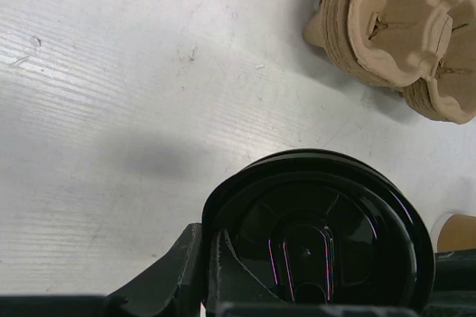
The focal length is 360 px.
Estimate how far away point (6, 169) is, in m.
0.20
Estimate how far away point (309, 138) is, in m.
0.32
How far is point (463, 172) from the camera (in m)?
0.49
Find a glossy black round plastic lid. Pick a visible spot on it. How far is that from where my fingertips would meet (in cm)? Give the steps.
Where the fingertips would meet: at (207, 235), depth ≈ 14.9 cm
Glossy black round plastic lid: at (321, 227), depth ≈ 13.8 cm
Forward = object depth − fingertip depth = 13.8 − 14.9 = -1.1 cm
Right of the fingertips ≈ 4.5 cm
Down from the fingertips ≈ -0.4 cm
Total distance = √(forward² + right² + down²) = √((-1.1)² + 4.5² + (-0.4)²) = 4.6 cm
